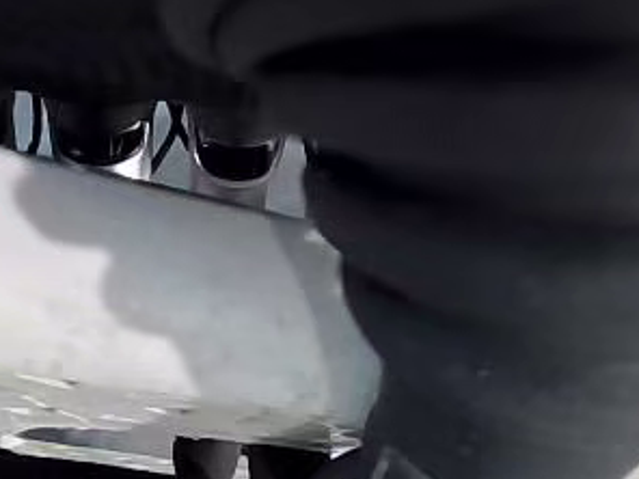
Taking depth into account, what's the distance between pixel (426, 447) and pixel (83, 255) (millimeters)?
45
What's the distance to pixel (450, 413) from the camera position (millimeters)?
68
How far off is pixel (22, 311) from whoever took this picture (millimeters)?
66
